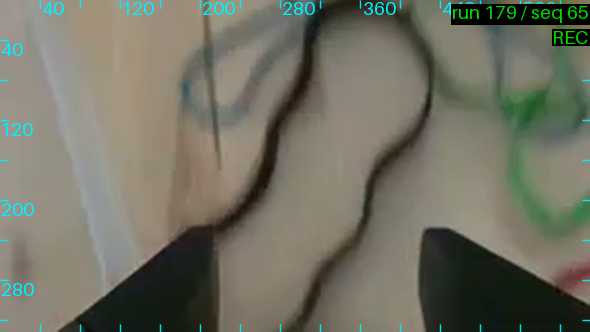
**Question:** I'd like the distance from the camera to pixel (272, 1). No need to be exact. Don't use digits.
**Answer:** Thirty centimetres

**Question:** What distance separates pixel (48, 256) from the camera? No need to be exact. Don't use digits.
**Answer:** Twenty-eight centimetres

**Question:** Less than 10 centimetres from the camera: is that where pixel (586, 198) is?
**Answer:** No

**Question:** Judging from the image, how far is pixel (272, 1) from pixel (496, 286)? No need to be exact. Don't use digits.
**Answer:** Twenty-three centimetres

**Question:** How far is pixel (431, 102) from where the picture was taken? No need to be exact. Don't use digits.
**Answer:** Twenty-eight centimetres

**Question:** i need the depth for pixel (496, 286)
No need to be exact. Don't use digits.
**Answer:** Nine centimetres

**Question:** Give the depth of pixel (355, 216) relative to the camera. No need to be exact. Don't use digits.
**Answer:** Twenty-seven centimetres

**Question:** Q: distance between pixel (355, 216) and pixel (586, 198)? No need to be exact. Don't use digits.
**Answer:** Eight centimetres

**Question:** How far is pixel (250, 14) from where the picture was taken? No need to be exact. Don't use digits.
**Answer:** Thirty centimetres

